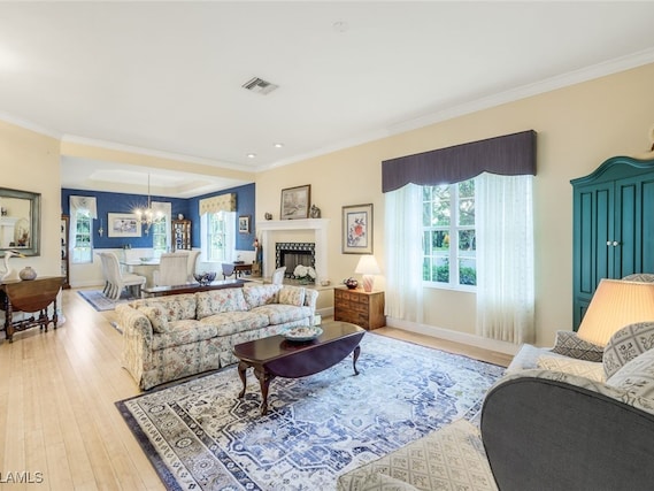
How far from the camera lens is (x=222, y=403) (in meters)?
2.63

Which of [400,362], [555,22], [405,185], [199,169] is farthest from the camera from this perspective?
[199,169]

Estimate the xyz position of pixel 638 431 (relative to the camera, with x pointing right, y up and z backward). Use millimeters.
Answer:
(525, -314, -551)

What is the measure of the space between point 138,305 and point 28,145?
3.23 metres

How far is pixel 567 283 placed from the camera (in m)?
3.28

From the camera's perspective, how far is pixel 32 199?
15.1ft

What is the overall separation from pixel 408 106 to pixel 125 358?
4.14 meters

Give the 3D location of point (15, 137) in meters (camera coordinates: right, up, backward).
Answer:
(-4.07, 1.41, -4.37)

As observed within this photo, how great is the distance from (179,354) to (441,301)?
3107 millimetres

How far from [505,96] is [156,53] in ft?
11.4

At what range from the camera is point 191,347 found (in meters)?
3.12

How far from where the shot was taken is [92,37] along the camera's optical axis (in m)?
2.58

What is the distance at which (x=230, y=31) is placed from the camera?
251 cm

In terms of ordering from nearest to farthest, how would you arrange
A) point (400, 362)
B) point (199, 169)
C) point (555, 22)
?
point (555, 22) → point (400, 362) → point (199, 169)

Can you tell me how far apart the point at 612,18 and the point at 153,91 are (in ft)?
13.4

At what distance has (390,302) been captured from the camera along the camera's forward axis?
15.5 ft

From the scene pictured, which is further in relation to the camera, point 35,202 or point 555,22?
point 35,202

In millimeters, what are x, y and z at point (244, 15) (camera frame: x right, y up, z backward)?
(-579, 1607, -2320)

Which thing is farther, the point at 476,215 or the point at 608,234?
the point at 476,215

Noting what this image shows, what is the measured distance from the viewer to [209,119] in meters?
4.33

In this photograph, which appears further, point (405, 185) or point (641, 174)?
point (405, 185)

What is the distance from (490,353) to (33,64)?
5.34m

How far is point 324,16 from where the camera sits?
92.2 inches
